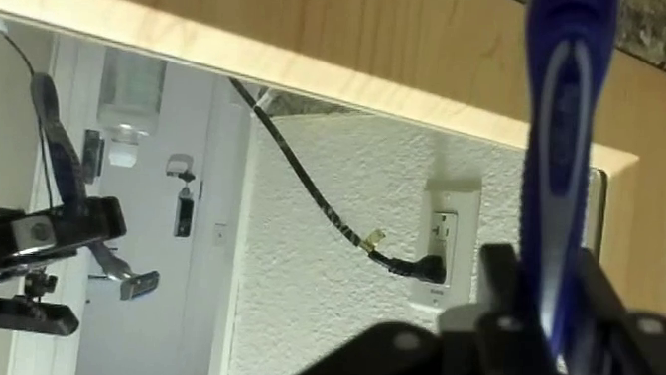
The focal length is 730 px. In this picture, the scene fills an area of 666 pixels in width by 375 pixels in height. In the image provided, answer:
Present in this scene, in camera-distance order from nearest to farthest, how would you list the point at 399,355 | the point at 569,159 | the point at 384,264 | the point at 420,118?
the point at 399,355 < the point at 569,159 < the point at 420,118 < the point at 384,264

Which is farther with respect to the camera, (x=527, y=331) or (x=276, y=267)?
(x=276, y=267)

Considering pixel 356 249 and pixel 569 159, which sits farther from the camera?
pixel 356 249

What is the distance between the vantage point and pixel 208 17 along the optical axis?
0.24 m

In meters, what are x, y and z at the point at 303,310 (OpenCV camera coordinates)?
(-0.031, 0.132, 0.785)

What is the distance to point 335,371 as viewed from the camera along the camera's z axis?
0.11m

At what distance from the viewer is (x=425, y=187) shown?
2.170 ft

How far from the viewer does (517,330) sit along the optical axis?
4.74 inches

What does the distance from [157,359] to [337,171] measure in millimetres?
2223

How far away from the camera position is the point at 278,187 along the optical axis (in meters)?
0.84

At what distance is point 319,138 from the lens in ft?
2.59

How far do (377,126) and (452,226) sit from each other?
0.14m

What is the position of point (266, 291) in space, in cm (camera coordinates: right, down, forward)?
(-7.4, 11.9, 84.0)

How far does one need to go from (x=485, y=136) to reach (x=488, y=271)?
0.639 ft

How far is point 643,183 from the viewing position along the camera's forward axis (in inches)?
16.25

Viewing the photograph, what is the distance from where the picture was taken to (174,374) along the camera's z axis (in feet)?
9.25

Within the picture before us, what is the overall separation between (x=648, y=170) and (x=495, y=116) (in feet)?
0.47

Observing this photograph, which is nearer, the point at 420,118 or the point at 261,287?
the point at 420,118

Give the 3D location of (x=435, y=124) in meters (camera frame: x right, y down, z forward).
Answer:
(0.046, -0.028, 0.323)

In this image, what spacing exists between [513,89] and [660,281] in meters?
0.19

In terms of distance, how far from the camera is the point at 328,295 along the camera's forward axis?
75.5 centimetres

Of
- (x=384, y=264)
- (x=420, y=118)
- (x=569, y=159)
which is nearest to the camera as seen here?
(x=569, y=159)

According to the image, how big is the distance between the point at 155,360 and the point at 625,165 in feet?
8.51
